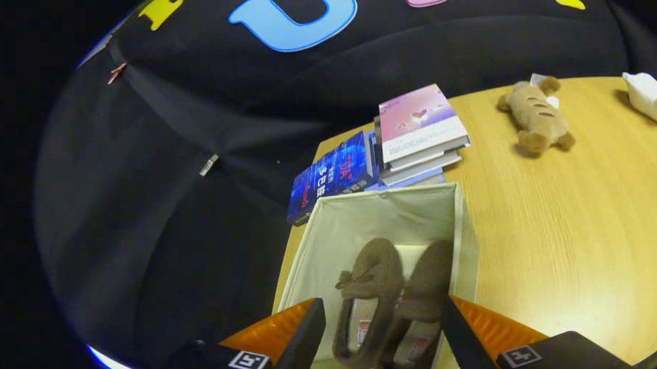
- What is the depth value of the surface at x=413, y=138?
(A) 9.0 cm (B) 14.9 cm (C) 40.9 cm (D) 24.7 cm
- C
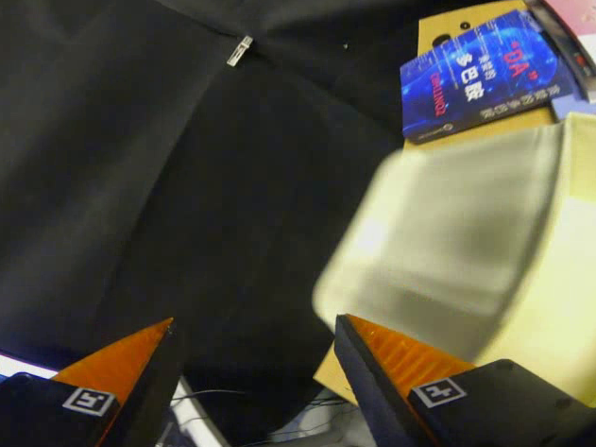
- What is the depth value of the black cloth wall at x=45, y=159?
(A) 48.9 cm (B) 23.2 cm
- A
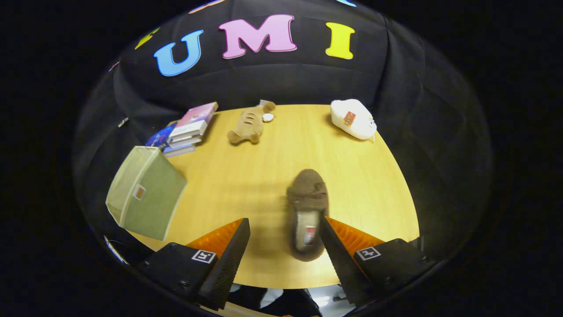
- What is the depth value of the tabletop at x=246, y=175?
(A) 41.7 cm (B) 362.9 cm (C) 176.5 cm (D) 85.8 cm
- A
